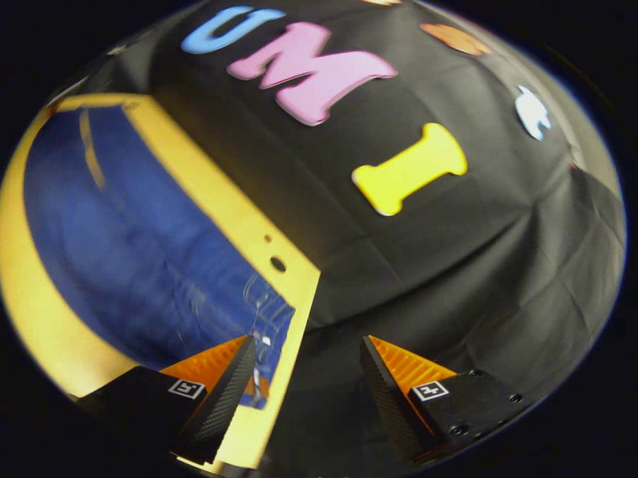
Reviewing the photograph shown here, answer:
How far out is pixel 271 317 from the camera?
1.314 feet

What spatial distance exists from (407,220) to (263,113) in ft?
1.794

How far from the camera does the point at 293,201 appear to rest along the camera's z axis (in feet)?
2.104

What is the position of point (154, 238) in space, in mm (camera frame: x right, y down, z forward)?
(-283, -4, 288)

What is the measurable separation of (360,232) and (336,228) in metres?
0.075

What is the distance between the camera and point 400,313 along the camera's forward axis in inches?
25.99

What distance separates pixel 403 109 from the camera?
42.3 cm

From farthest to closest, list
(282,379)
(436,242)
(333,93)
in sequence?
(436,242) > (333,93) > (282,379)

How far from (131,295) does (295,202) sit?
527mm

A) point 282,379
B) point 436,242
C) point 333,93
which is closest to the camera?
point 282,379

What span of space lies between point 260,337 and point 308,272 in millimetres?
371

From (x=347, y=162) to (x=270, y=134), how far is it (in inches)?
9.39

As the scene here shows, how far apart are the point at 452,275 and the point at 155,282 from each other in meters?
0.807

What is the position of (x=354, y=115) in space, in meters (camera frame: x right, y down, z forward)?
(0.096, -0.362, 0.458)

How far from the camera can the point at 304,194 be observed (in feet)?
2.027

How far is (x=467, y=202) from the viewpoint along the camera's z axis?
51.6 cm

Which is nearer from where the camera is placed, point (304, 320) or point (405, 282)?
point (304, 320)

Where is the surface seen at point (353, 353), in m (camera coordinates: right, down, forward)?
(0.124, 0.439, 0.620)

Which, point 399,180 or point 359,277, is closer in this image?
point 399,180

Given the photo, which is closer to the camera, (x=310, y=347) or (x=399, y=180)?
(x=399, y=180)

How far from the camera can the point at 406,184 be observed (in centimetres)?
52.9

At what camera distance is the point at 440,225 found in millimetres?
571

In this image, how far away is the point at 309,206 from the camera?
25.12 inches
